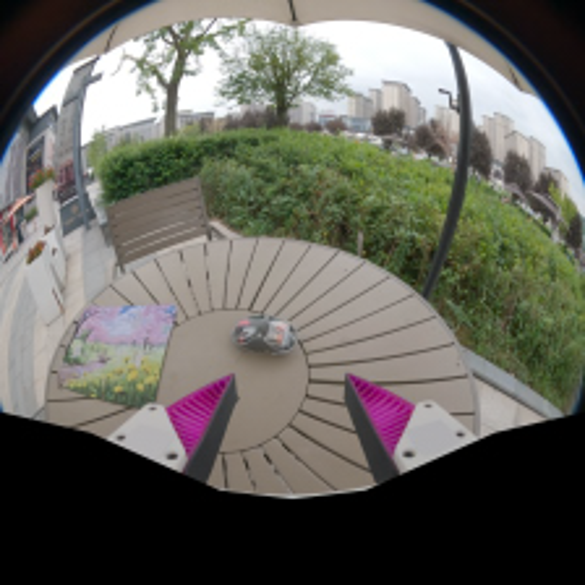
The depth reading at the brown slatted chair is 869 mm.
